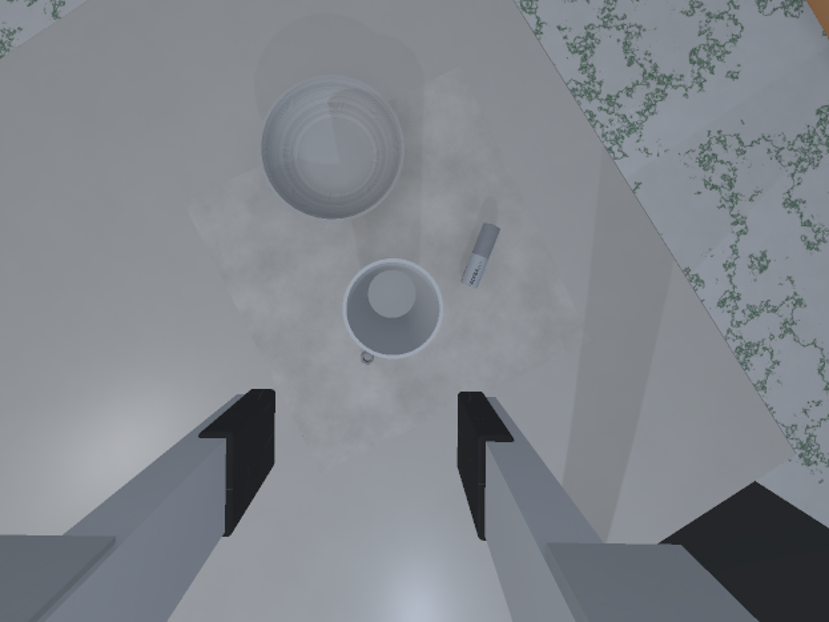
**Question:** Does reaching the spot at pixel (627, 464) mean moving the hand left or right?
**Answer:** right

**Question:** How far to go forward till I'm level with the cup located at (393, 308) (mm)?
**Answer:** 304 mm

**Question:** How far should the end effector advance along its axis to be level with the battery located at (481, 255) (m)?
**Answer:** 0.289 m

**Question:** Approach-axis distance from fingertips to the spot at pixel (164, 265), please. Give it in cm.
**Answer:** 30.2 cm

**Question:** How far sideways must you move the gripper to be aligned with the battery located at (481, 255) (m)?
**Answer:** 0.094 m to the right

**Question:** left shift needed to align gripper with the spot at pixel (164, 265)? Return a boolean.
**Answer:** true

